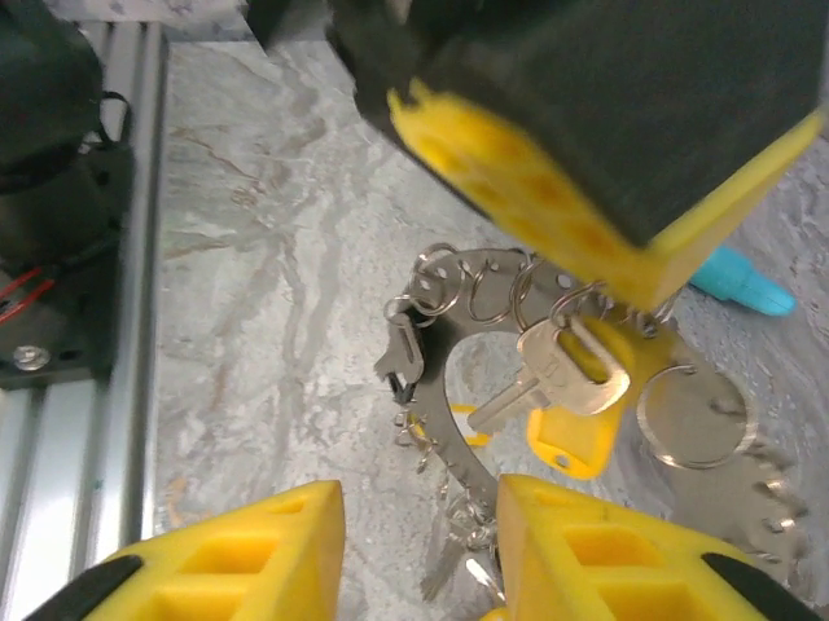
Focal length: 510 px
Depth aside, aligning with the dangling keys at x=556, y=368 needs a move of 3.4 cm to the right and 0.6 cm up.
